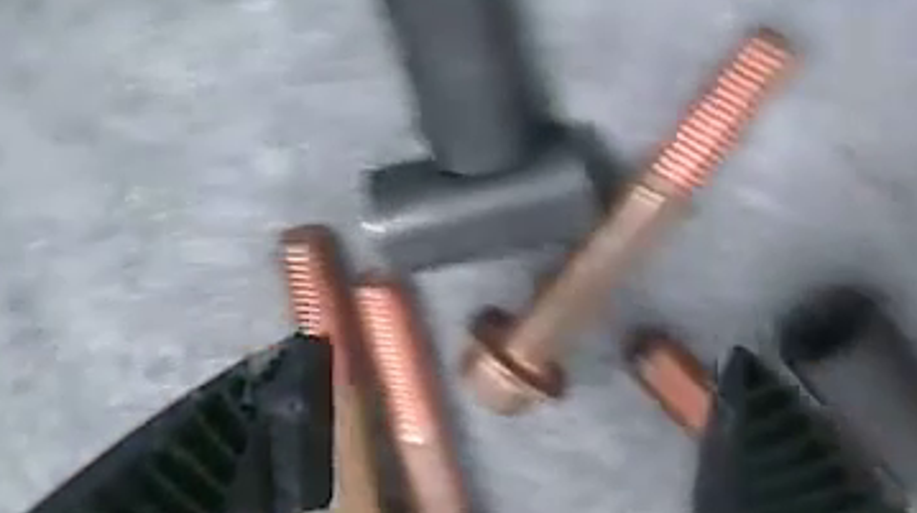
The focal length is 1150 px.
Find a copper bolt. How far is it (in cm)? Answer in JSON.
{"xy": [512, 366], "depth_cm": 19.2}
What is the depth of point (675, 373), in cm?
20.2
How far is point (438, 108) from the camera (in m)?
0.170
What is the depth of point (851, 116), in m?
0.187
